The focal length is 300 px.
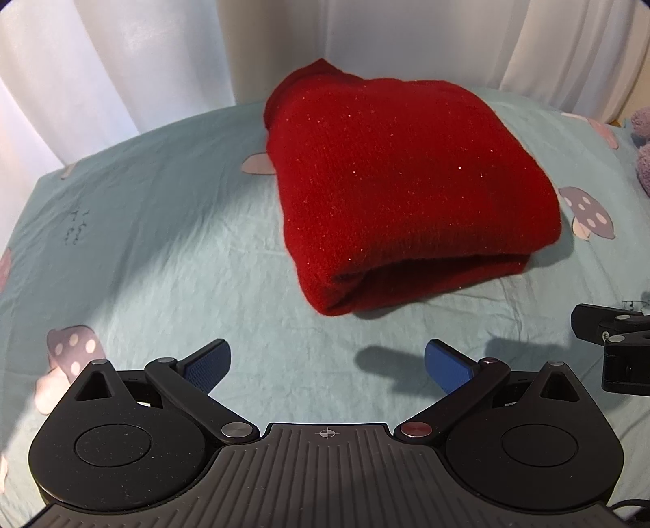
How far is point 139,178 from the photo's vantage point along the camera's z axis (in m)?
0.361

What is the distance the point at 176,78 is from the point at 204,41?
0.263ft

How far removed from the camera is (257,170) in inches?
13.28

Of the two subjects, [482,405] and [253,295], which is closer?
[482,405]

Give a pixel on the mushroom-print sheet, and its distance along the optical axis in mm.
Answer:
[163,244], 298 mm

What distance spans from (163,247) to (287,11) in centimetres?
36.9

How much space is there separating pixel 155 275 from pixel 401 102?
0.952ft

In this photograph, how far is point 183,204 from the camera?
0.324 metres

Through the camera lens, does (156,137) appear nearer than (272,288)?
No

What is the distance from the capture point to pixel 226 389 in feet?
0.715

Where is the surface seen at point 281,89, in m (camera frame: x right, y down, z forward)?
(-0.052, -0.211, 0.307)

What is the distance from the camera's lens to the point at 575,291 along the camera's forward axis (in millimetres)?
223

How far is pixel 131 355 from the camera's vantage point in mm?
237

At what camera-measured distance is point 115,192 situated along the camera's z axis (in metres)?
0.355

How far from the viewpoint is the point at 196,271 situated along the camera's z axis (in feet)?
0.905

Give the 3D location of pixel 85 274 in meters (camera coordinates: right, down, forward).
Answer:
(-0.301, 0.006, 0.291)

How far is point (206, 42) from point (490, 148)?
1.345 feet

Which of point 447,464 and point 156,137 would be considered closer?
point 447,464
